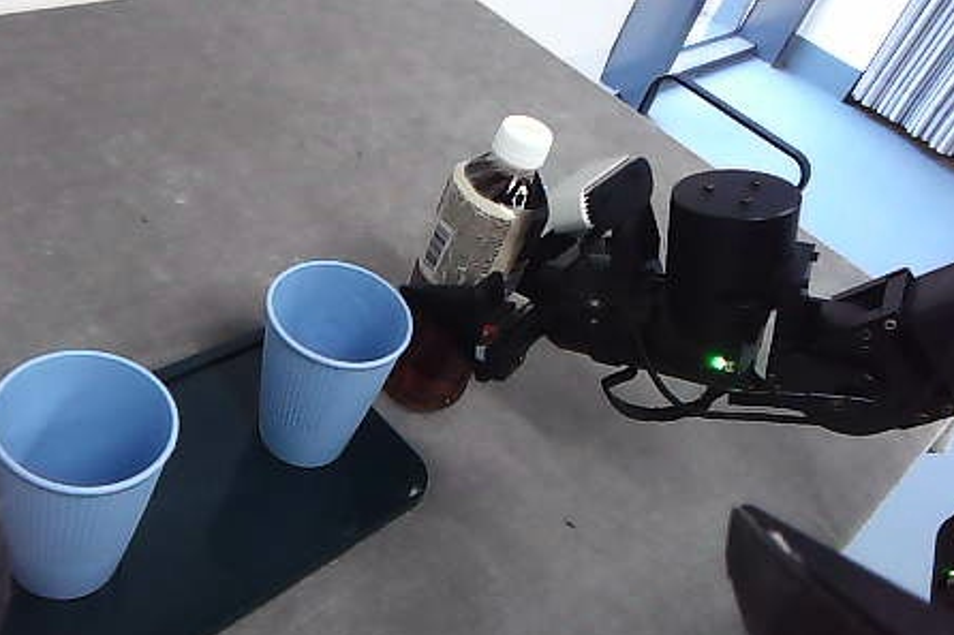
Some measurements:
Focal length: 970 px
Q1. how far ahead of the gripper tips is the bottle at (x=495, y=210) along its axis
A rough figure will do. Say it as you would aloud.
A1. Four hundred seventeen millimetres.

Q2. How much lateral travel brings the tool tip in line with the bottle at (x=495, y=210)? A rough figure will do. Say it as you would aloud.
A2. Right by sixty-seven millimetres.

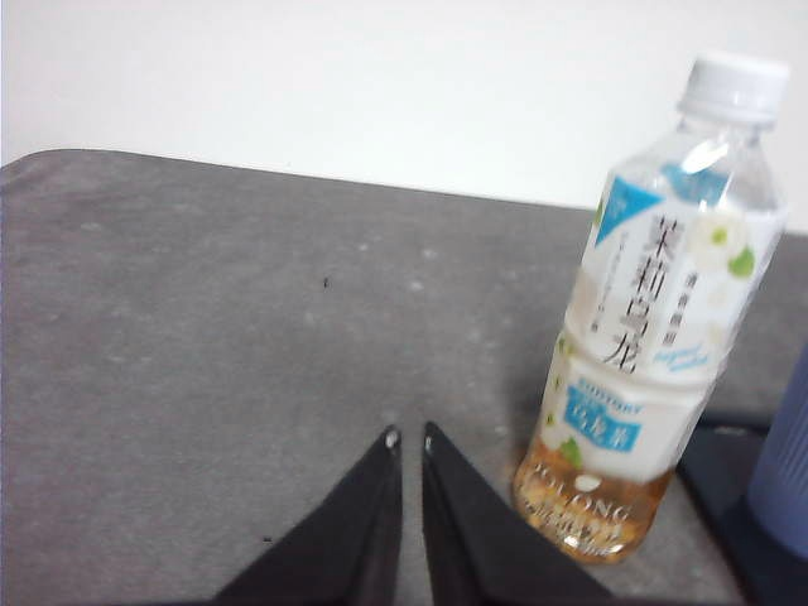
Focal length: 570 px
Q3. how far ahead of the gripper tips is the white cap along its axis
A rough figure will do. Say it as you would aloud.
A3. Ninety-eight millimetres.

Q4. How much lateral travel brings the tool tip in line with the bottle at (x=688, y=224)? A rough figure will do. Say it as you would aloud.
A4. Right by ninety-one millimetres.

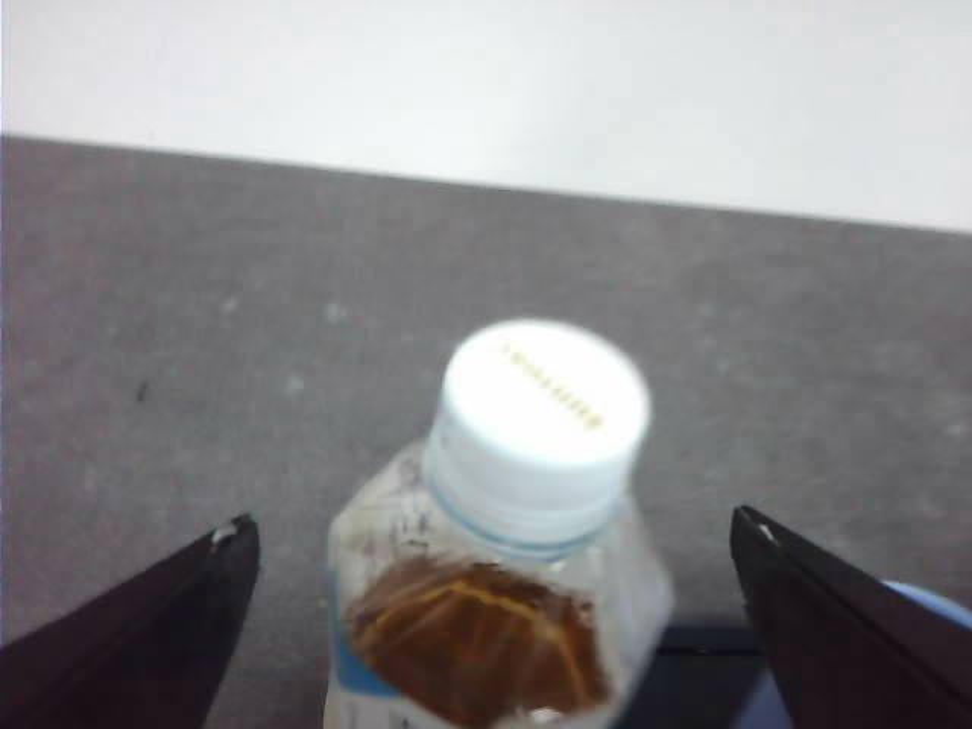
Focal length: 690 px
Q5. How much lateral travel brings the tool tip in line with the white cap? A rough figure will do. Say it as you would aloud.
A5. Right by six millimetres.

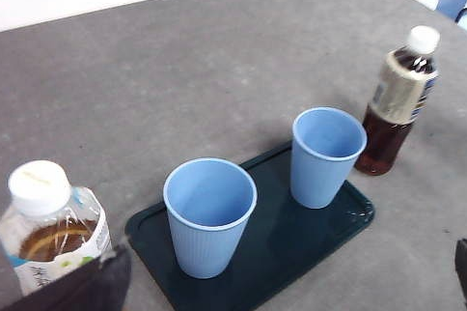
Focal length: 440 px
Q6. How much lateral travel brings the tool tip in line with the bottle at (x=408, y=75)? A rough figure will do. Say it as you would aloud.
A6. Right by one hundred twenty-one millimetres.

